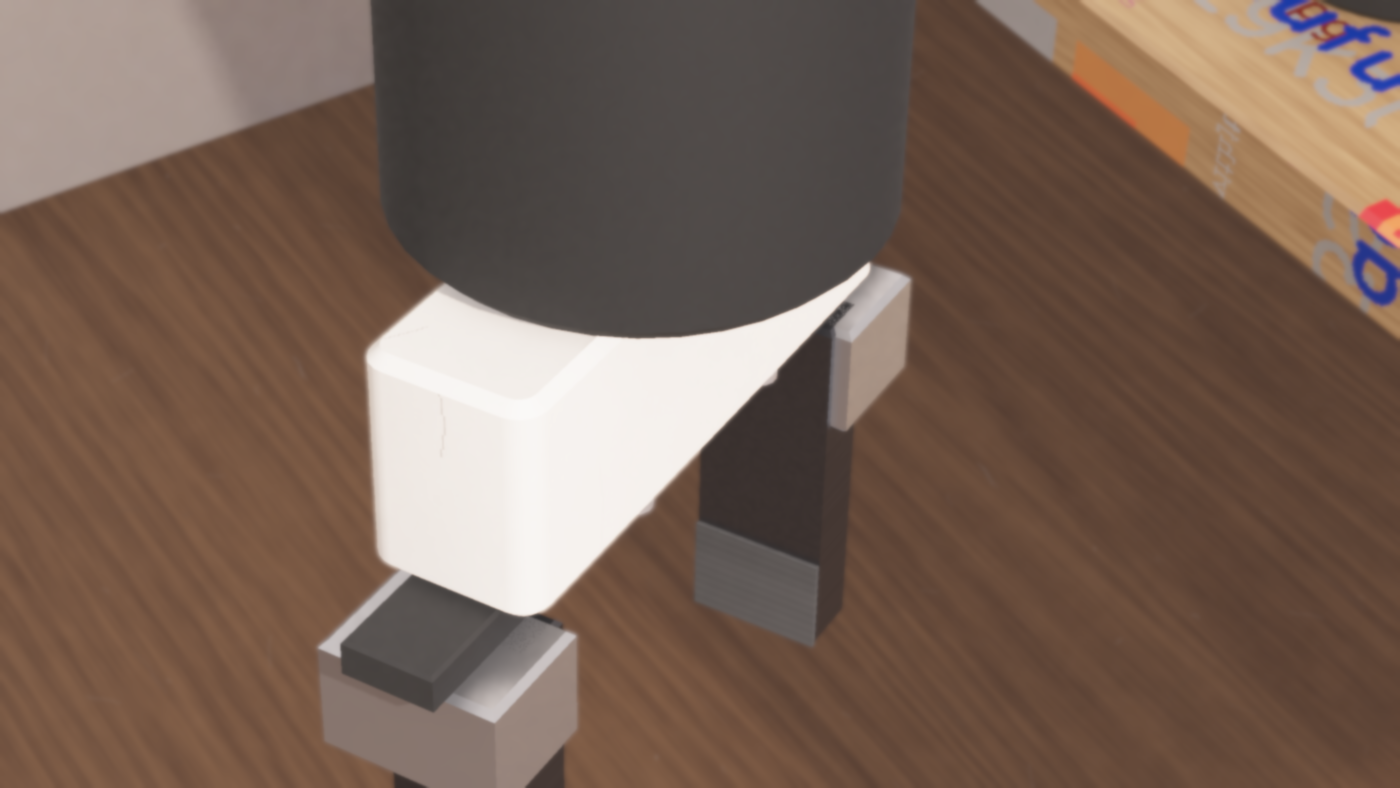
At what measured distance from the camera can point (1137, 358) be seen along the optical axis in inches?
79.38

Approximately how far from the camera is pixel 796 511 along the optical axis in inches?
18.32

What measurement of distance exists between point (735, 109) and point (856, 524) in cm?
154.8

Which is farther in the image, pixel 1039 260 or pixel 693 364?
pixel 1039 260

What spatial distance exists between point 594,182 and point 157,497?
62.21 inches

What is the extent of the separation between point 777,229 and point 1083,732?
1.433m

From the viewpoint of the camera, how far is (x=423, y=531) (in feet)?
1.246

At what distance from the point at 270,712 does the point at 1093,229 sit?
2.315ft

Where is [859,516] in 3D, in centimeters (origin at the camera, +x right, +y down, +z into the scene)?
(10.1, 7.7, 189.7)

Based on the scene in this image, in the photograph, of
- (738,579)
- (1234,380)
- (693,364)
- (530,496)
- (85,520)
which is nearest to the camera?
(530,496)

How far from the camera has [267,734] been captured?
5.743 ft

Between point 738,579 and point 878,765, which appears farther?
point 878,765

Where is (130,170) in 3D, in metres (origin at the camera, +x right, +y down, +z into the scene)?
(-0.407, -0.160, 2.150)

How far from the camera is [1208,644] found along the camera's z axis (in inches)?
71.62

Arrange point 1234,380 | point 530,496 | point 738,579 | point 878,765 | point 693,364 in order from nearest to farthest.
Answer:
point 530,496
point 693,364
point 738,579
point 878,765
point 1234,380

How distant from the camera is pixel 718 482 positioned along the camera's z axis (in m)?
0.471

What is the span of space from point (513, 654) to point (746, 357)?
5.6 centimetres

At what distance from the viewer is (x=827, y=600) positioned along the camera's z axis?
47.7 cm

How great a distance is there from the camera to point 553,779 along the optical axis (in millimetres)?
404

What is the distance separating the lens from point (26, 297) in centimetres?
204.2

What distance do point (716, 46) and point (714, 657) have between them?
1.472 m

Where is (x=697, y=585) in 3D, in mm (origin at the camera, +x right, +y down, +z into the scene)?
(0, 31, 484)
